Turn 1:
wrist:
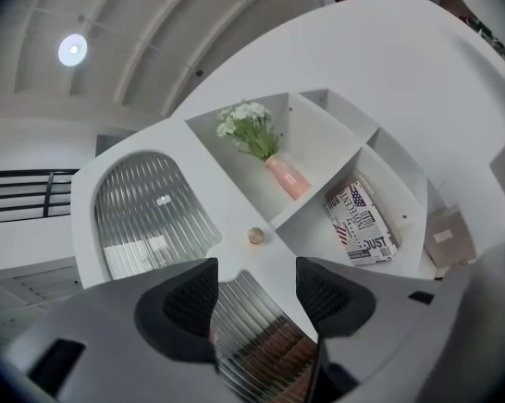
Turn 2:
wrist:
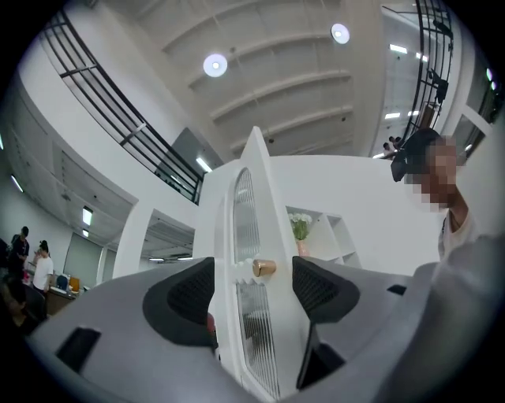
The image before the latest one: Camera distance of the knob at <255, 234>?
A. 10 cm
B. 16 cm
B
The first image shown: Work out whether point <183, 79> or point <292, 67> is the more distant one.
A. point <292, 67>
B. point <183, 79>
B
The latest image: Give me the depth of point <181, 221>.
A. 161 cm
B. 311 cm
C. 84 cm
A
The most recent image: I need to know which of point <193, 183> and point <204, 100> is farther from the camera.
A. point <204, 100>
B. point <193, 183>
A
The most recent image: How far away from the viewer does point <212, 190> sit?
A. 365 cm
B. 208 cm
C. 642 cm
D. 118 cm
B
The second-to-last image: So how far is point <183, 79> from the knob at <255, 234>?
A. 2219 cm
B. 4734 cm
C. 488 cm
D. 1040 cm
C
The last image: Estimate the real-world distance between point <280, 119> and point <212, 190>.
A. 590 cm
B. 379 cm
B
